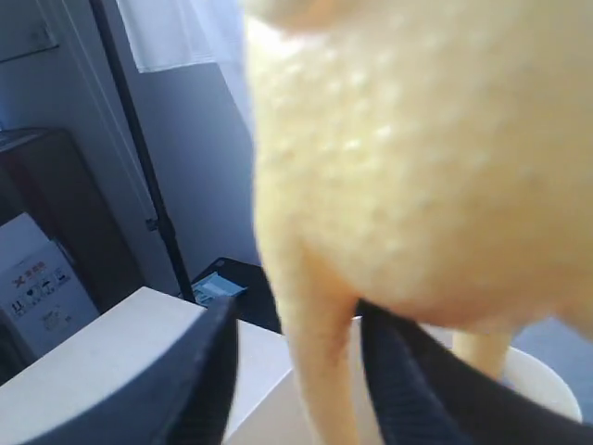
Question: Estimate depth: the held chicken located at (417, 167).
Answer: around 73 millimeters

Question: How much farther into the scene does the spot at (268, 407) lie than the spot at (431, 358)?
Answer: around 259 millimeters

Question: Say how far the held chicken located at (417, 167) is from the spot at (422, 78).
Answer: around 14 millimeters

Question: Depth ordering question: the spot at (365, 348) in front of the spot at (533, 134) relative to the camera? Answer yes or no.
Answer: no

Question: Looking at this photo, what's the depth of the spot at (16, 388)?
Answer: around 621 millimeters

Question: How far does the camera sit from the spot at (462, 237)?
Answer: around 73 millimeters

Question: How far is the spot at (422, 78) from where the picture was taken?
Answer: around 71 millimeters

